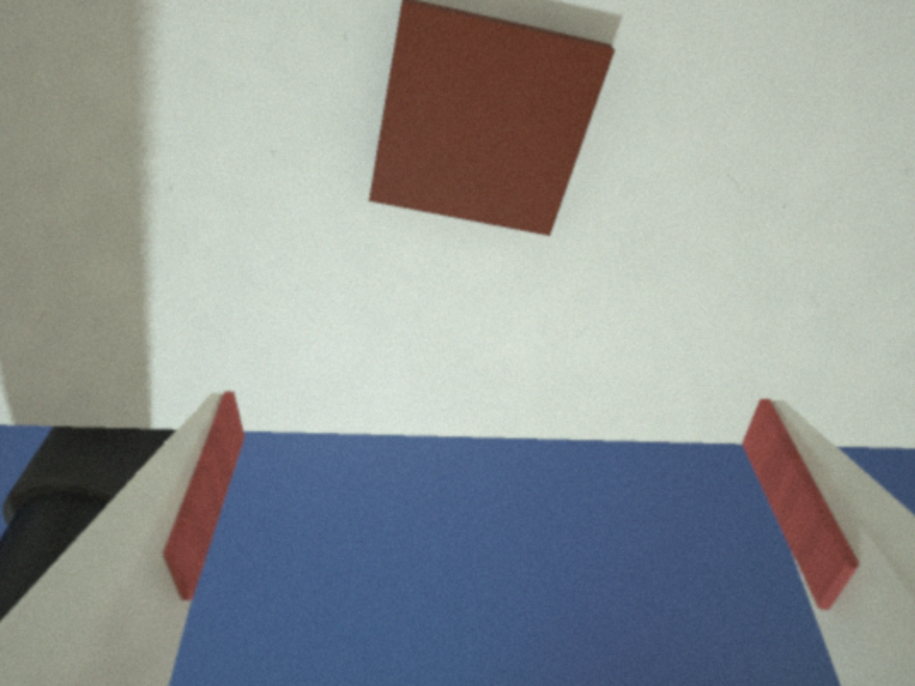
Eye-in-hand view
### Would you need to slide right to line up with the spot at pixel 672,411? (yes/no)
Yes

### Please estimate how far the spot at pixel 206,146 lies ahead of the gripper tips along its pointing axis. (Unit: metres)
0.174

### Would a move to the left bring the gripper in line with the spot at pixel 346,88? (yes/no)
Yes

### How deep is the tile relative to the fingertips, in the gripper's pointing direction, in metres?
0.166

### My fingers vs the spot at pixel 206,146: how far apart, left to right, in metres? Count left as positive.
0.108

